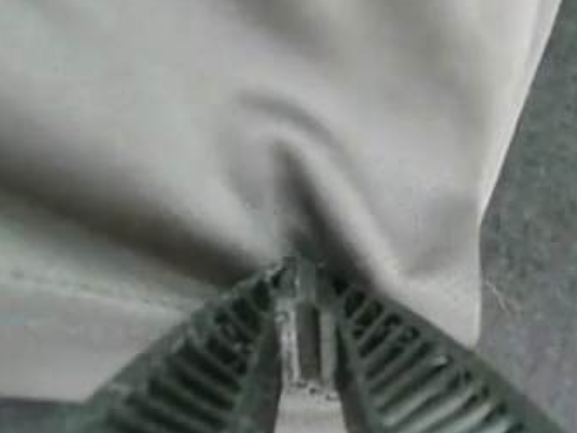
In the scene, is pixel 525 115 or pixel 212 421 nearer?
pixel 212 421

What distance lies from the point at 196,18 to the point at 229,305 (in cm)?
5.0

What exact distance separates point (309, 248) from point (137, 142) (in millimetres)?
35

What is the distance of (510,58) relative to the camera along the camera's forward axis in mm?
140

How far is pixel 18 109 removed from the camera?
129 mm

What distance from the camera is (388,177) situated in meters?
0.141

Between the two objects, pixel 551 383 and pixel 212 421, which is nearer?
pixel 212 421

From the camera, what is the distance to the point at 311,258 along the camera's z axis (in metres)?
0.141

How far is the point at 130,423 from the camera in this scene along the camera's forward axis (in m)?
0.101

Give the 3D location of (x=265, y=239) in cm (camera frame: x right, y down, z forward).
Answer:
(-0.4, 0.4, 14.0)

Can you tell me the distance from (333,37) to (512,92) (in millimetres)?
35

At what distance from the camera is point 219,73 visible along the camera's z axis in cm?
13.6

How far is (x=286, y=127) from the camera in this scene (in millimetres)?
137

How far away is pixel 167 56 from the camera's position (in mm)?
134

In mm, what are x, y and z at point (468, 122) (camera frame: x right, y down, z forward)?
(33, -17, 142)
